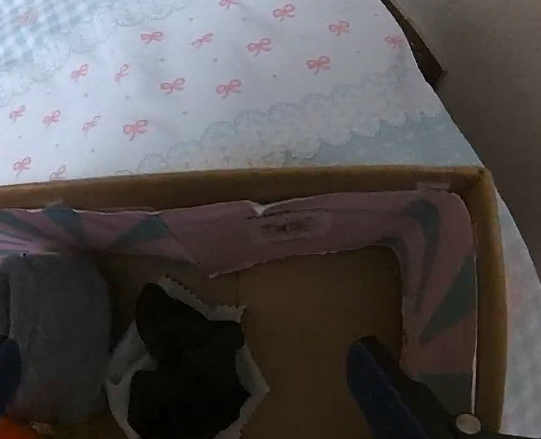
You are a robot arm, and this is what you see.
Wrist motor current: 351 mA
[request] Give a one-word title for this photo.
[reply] Box
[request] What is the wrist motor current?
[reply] The wrist motor current is 351 mA.
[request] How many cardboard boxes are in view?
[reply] There is one cardboard box in view.
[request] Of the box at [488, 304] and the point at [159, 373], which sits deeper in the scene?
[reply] I think the point at [159, 373].
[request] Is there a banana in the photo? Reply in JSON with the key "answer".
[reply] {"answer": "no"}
